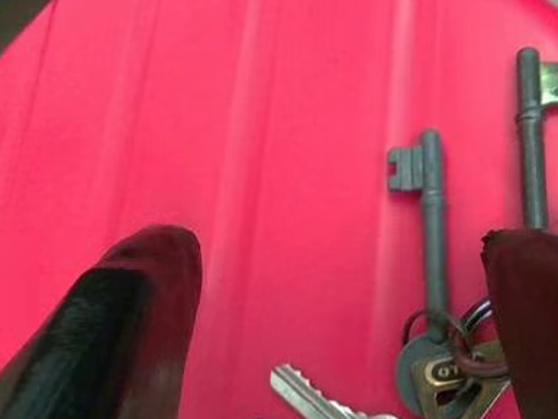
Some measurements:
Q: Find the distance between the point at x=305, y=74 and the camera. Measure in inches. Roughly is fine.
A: 7 in
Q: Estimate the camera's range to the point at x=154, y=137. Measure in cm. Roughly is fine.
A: 18 cm
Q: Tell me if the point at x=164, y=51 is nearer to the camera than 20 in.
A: Yes
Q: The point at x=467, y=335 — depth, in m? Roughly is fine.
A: 0.12 m
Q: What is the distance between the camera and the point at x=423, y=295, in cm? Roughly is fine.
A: 14 cm
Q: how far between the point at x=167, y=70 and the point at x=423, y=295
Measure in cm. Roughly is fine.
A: 11 cm
